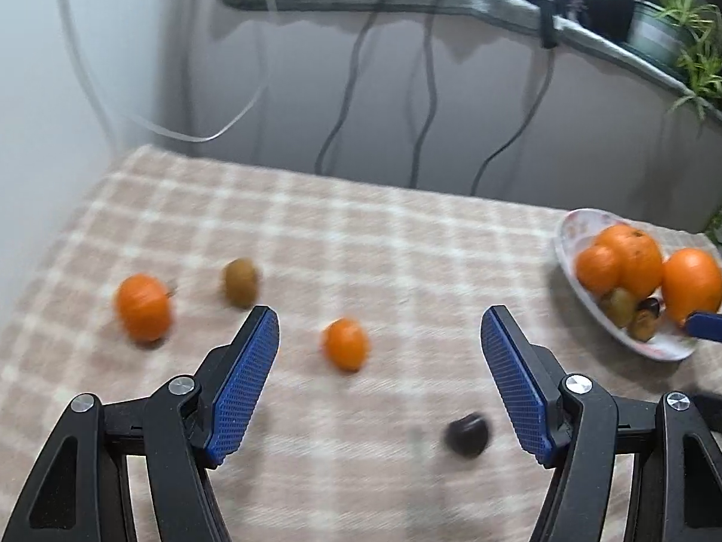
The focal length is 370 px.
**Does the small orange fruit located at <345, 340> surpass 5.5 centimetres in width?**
No

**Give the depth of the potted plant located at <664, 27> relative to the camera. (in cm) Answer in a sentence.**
It's about 44.1 centimetres away.

